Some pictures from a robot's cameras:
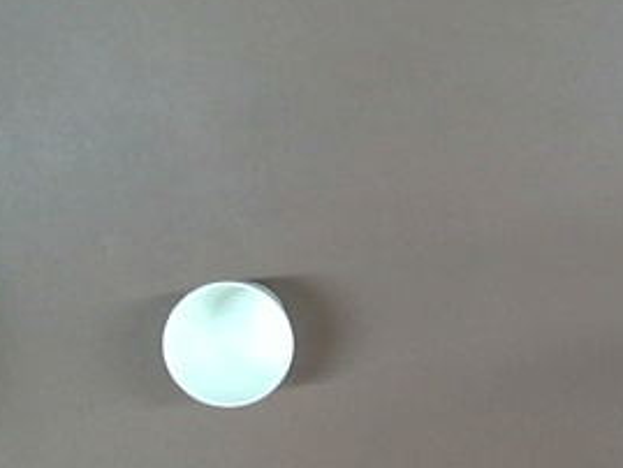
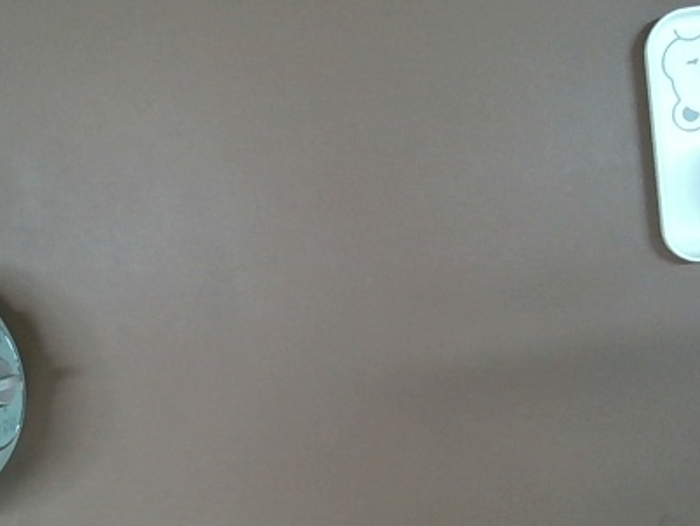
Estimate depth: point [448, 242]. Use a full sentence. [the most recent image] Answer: Point [448, 242] lies at roughly 643mm from the camera.
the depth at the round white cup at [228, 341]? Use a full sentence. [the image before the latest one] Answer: Along the camera's viewing axis, the round white cup at [228, 341] is 547mm out.
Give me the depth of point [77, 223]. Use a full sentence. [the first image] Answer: The estimated depth of point [77, 223] from the camera is 631mm.
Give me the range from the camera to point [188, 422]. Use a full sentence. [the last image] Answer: From the look of it, point [188, 422] is 634mm from the camera.
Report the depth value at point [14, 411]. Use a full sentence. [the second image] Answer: The distance between the camera and point [14, 411] comes out to 567mm.
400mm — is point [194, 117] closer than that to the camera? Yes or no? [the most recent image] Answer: no
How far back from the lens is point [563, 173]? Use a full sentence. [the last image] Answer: From the lens, point [563, 173] is about 646mm away.
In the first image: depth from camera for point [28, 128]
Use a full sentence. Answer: Looking through the camera, point [28, 128] is about 628mm away.
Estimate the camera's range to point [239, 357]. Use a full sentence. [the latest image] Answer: From the lens, point [239, 357] is about 636mm away.
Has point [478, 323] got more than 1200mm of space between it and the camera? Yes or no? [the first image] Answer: no
